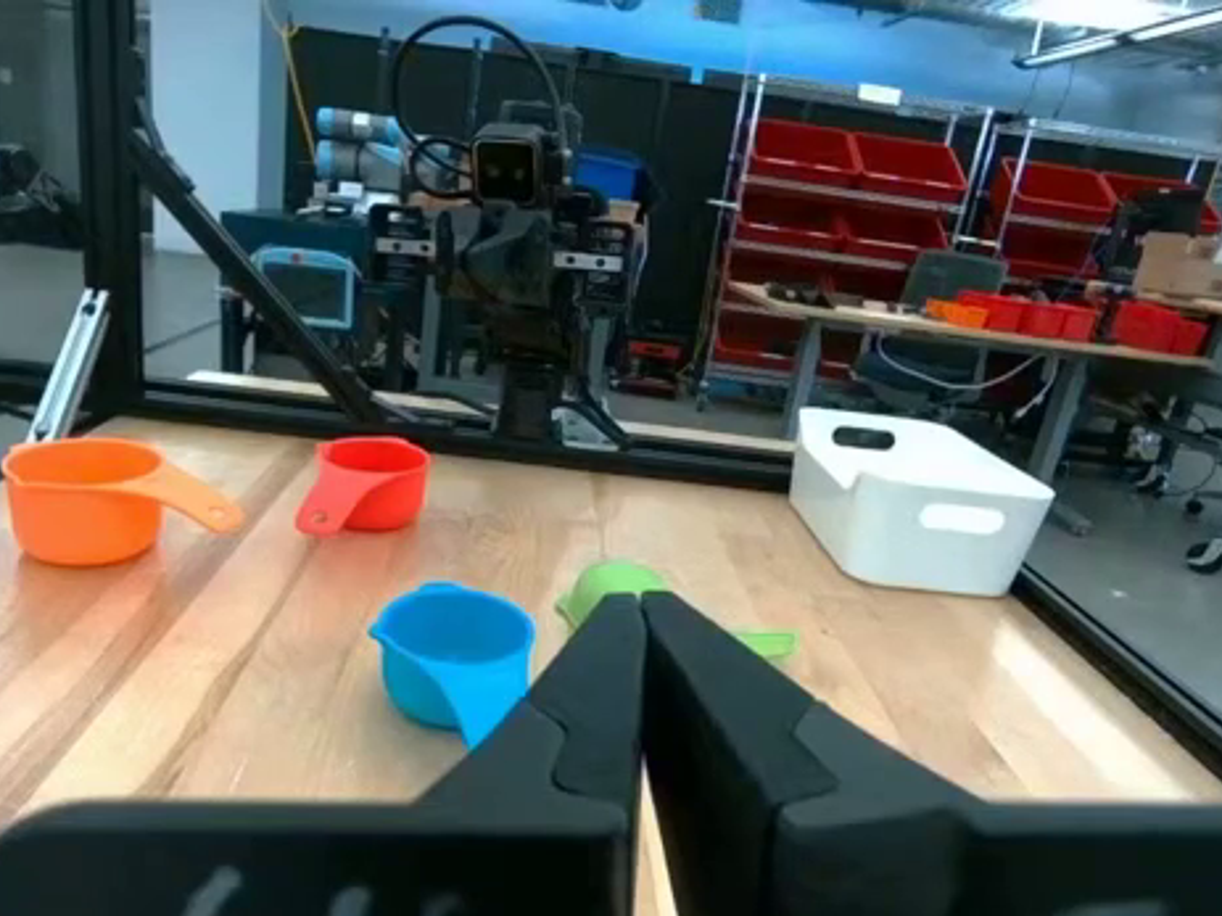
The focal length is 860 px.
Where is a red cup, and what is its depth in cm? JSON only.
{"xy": [373, 471], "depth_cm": 54.1}
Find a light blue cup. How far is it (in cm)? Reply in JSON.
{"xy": [455, 634], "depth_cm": 42.1}
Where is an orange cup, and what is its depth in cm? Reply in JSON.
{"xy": [91, 487], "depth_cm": 45.6}
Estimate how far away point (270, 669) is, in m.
0.404
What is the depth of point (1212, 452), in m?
3.267
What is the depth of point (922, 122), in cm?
392.2
